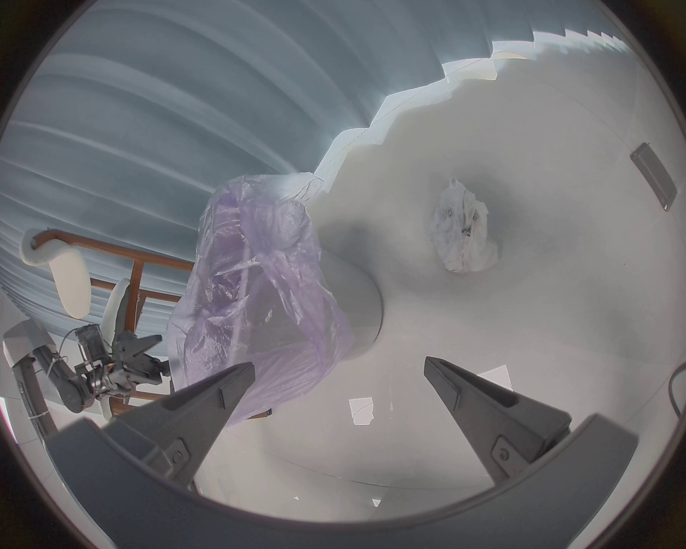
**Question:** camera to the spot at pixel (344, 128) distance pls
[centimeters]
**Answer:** About 45.3 centimeters.

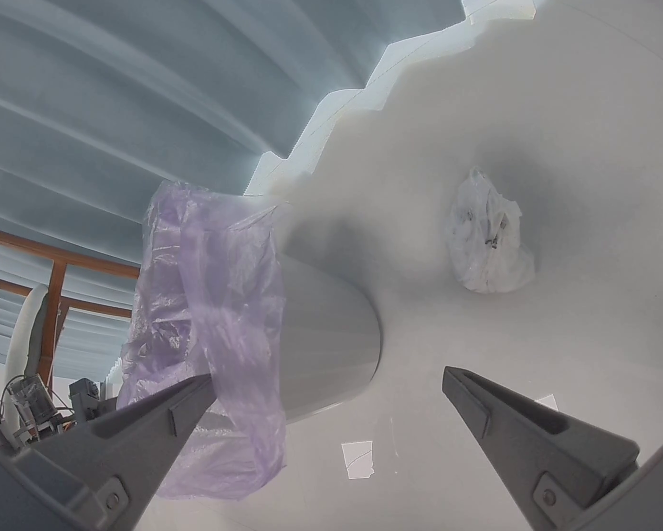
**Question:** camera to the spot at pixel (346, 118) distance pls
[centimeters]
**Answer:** About 47.6 centimeters.

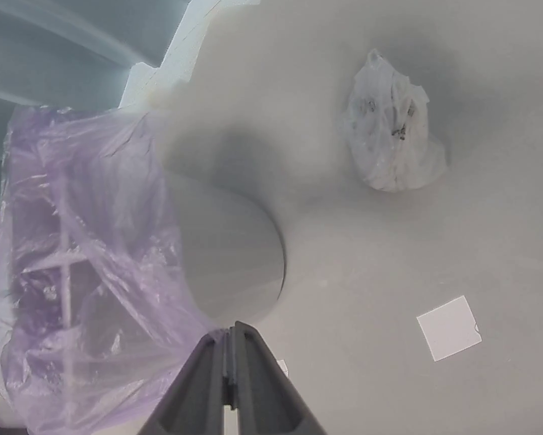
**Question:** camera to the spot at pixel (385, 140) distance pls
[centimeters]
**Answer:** About 20.2 centimeters.

